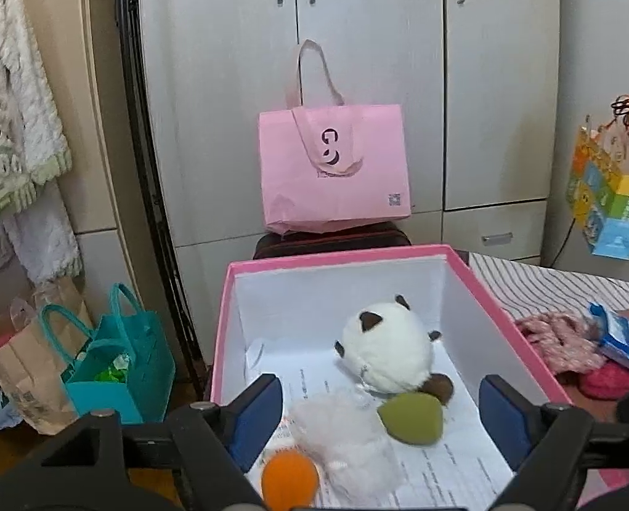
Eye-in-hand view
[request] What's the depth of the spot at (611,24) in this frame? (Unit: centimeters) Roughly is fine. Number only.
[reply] 83
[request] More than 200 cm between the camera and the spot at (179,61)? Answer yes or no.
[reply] No.
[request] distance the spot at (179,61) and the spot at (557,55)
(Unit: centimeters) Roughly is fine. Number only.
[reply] 96
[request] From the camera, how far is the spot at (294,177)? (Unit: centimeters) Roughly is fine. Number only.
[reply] 96
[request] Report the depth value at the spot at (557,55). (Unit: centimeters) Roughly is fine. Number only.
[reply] 103
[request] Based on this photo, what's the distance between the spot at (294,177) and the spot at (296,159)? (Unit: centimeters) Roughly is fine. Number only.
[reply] 4
